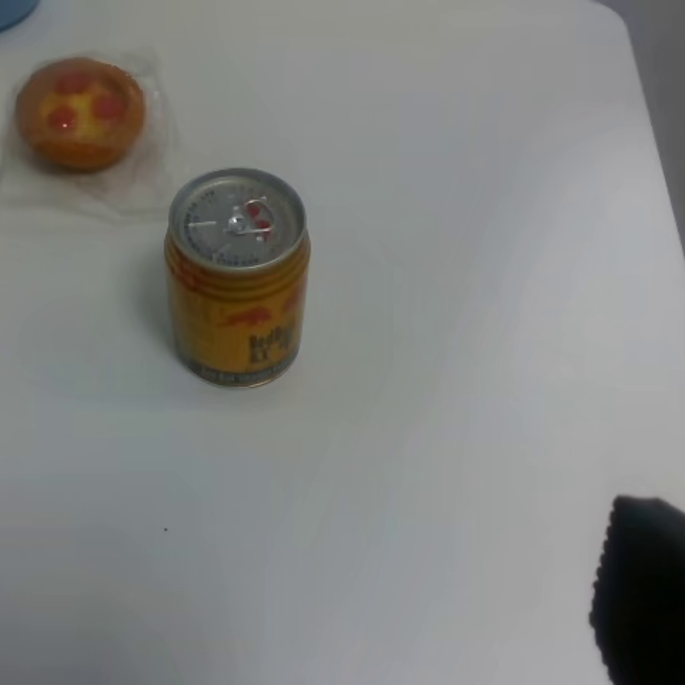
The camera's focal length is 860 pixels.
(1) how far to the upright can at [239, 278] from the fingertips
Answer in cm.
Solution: 24.7 cm.
